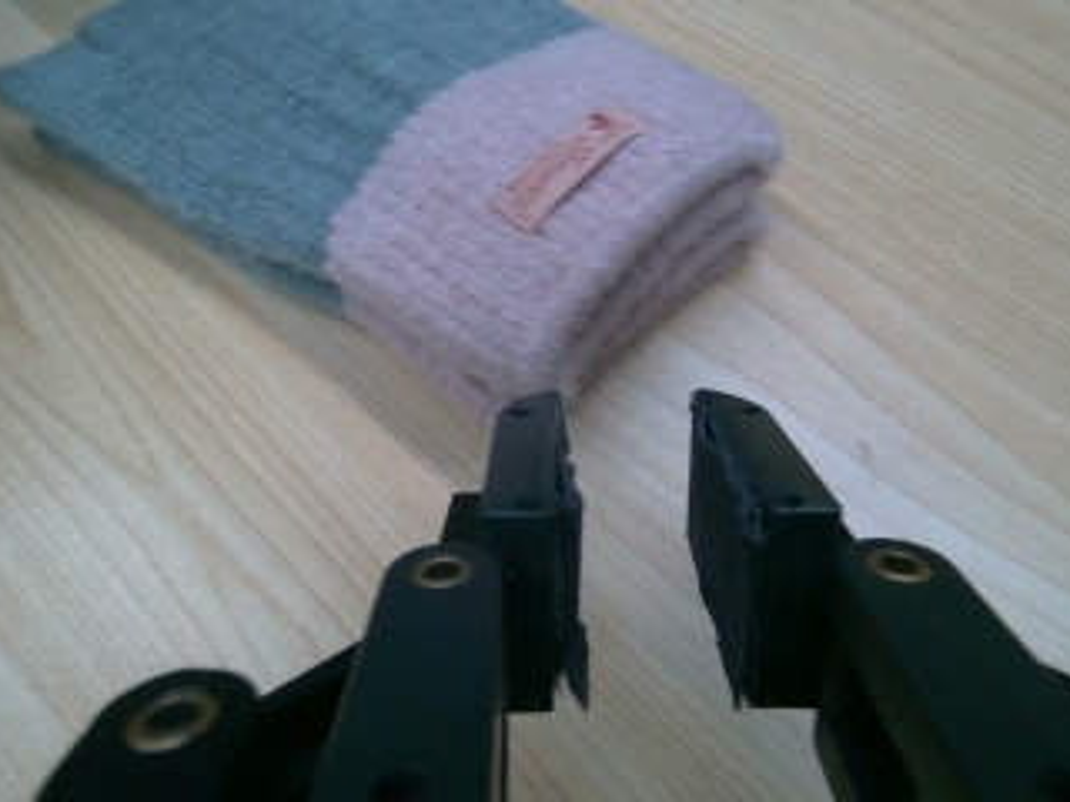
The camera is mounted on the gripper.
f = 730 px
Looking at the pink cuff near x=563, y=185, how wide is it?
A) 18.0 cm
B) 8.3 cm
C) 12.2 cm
B)

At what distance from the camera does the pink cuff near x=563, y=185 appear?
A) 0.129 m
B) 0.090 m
A)

